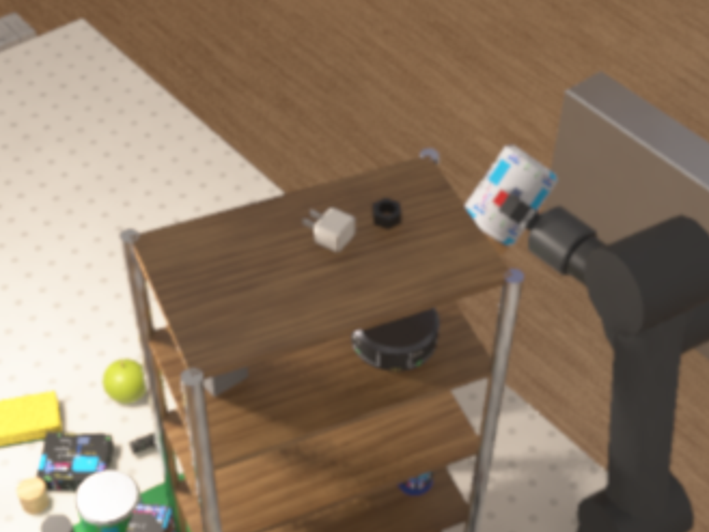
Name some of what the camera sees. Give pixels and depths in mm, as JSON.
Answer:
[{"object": "charger", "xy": [332, 229], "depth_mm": 1091}]

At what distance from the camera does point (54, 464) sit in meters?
1.551

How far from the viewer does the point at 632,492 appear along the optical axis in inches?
53.49

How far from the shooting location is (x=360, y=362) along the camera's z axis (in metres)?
1.186

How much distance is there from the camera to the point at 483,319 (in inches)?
113.18

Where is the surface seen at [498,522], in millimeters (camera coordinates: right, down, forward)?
(182, 325, 1531)

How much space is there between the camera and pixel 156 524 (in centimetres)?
125.7

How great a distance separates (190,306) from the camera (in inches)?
41.59

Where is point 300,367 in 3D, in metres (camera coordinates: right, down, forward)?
(-0.052, 0.098, 1.182)

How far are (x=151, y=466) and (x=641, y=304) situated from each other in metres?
0.714

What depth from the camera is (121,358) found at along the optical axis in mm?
1645

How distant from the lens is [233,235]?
111.6 cm
